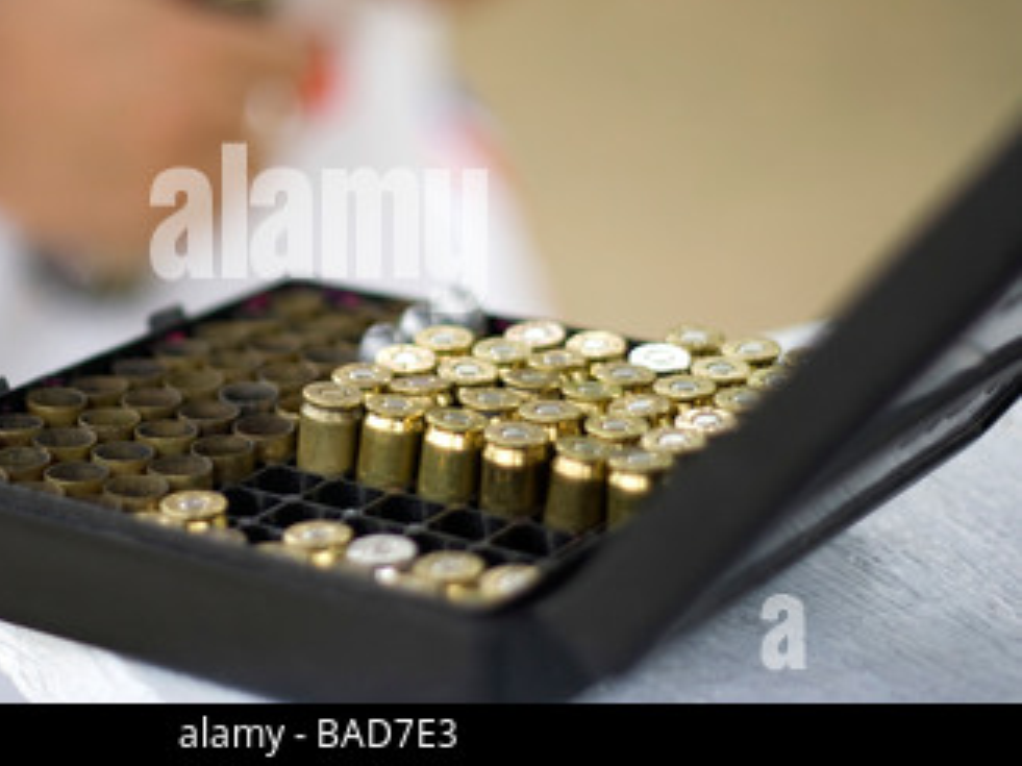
Input: Point column 185, row 608 and the brass cartridge located at column 451, row 458: distance? Use cm. Round it.
Output: 7 cm
Input: Which has the larger distance to the camera, the brass cartridge located at column 451, row 458 or point column 35, row 39?
Output: point column 35, row 39
Input: How far from point column 110, row 67 is point column 35, row 39? Use cm. Round it.
Output: 2 cm
Input: How far off is point column 104, row 151 from whoever took this picture? Use cm. Round it.
Output: 84 cm
Input: Can you tell me which is farther away, point column 185, row 608 or point column 110, row 67?
Output: point column 110, row 67
